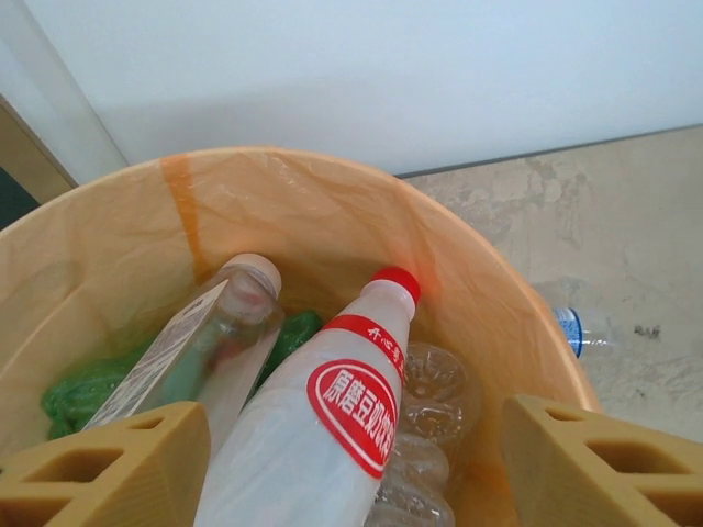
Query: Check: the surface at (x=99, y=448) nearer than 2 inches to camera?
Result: no
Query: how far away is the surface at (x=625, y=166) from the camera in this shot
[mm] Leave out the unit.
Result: 593
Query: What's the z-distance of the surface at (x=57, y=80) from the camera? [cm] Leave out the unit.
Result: 37.6
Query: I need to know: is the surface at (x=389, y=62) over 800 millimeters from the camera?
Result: no
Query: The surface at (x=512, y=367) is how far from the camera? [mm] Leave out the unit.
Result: 186
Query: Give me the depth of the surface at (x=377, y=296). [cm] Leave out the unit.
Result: 20.6
